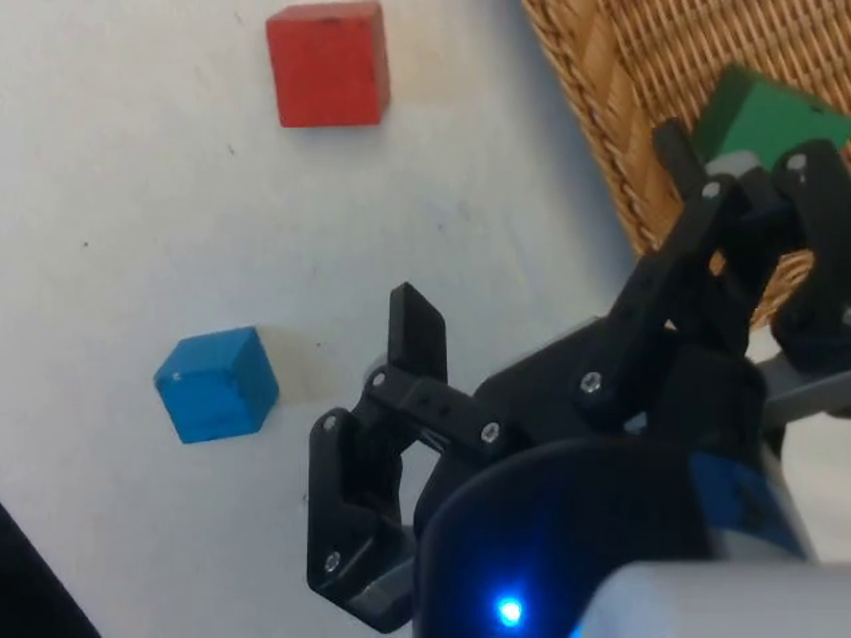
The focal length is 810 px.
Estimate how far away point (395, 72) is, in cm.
42.6
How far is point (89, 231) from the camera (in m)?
0.487
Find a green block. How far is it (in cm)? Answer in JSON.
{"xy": [754, 113], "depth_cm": 35.4}
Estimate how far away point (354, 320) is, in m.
0.500
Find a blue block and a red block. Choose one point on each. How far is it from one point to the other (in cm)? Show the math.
Blue block: at (217, 386), depth ≈ 47.1 cm
Red block: at (326, 47), depth ≈ 37.4 cm
Gap across the image ≈ 17.9 cm
Depth gap = 47.1 - 37.4 = 9.7 cm
Distance = √(gap across the image² + depth gap²) = √(17.9² + 9.7²) = 20.4 cm
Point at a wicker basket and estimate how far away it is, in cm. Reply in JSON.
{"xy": [640, 63], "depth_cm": 39.8}
